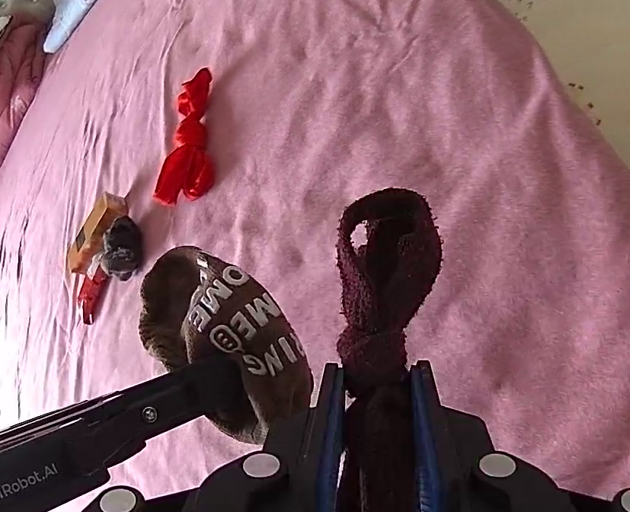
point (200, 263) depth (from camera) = 0.187 metres
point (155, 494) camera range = 0.424 metres
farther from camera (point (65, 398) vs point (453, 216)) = Point (65, 398)
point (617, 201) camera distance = 0.232 metres
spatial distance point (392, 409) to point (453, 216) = 0.205 metres
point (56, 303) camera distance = 0.704 metres
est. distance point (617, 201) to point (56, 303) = 0.785 metres
